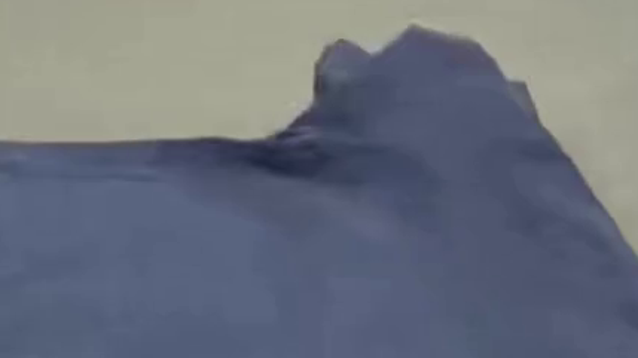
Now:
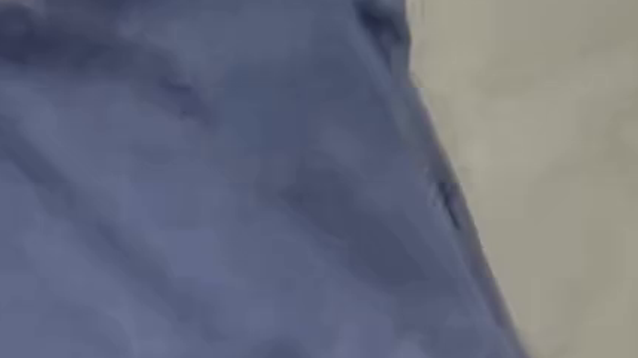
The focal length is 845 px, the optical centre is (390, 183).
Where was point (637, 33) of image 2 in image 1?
out of view
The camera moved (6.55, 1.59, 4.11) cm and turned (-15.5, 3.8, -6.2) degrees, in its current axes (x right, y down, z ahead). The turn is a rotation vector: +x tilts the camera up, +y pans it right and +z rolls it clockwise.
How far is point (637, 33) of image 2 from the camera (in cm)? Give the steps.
In image 1: out of view, so can't triangulate
Estimated depth ≈ 36.8 cm
